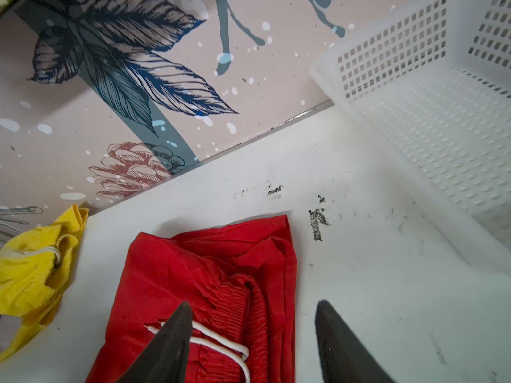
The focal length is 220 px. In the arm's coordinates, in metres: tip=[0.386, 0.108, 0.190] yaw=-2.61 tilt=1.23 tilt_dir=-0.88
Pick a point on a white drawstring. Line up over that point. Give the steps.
White drawstring: at (209, 332)
Where the gripper would land: (322, 356)
Gap right in the image ≈ -0.104 m
Gap up in the image ≈ 0.019 m
Image right, in the arm's axes = (cos(yaw), sin(yaw)) = (cos(-2.61), sin(-2.61)) = (-0.862, -0.507)
Image up, in the arm's axes = (-sin(yaw), cos(yaw)) = (0.507, -0.862)
Move = gap right × image right + gap up × image up = -0.104 × (-0.862, -0.507) + 0.019 × (0.507, -0.862) = (0.099, 0.036) m
New position = tip + move = (0.386, 0.108) + (0.099, 0.036) = (0.485, 0.144) m
Distance to move = √(0.099² + 0.036²) = 0.105 m
Lined up already (within 0.02 m)? 0.105 ≥ 0.02, so no
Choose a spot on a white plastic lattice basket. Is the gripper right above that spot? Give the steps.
White plastic lattice basket: at (446, 80)
Where the gripper would land: (322, 356)
Gap right in the image ≈ 0.263 m
Gap up in the image ≈ 0.314 m
Image right, in the arm's axes = (cos(yaw), sin(yaw)) = (cos(-2.61), sin(-2.61)) = (-0.862, -0.507)
Image up, in the arm's axes = (-sin(yaw), cos(yaw)) = (0.507, -0.862)
Move = gap right × image right + gap up × image up = 0.263 × (-0.862, -0.507) + 0.314 × (0.507, -0.862) = (-0.068, -0.404) m
New position = tip + move = (0.386, 0.108) + (-0.068, -0.404) = (0.318, -0.296) m
Distance to move = √((-0.068)² + (-0.404)²) = 0.410 m
Lined up (within 0.02 m)? 0.410 ≥ 0.02, so no
